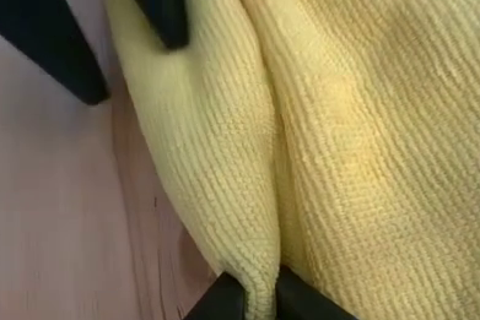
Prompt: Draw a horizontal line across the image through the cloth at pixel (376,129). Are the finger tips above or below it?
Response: below

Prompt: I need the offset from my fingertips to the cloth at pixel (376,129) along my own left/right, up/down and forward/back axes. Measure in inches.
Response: right: 1.1 inches; up: 1.6 inches; forward: 0.3 inches

